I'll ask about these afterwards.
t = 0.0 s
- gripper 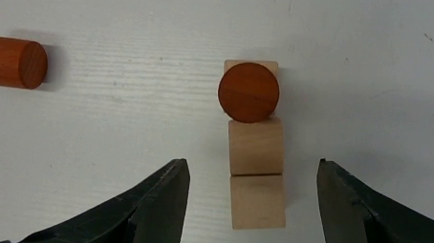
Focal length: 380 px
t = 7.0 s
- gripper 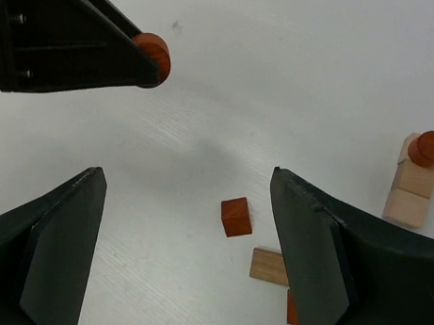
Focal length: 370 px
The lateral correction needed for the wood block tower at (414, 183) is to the right.
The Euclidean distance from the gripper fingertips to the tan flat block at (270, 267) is 0.28m.
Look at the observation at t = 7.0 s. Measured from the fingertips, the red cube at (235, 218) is 0.27m away.
